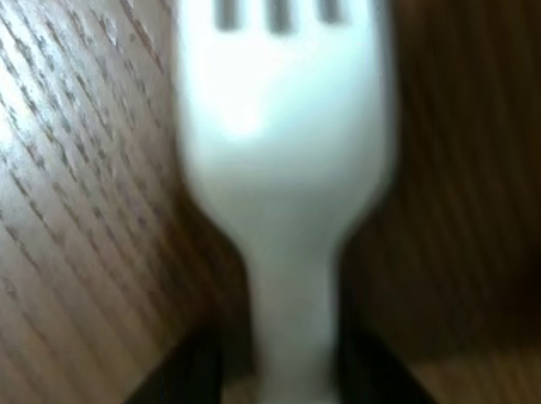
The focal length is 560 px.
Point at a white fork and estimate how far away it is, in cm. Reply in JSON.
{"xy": [282, 36], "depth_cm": 6.8}
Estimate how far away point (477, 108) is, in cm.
8.2
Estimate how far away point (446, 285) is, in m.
0.095
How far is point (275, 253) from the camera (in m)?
0.080
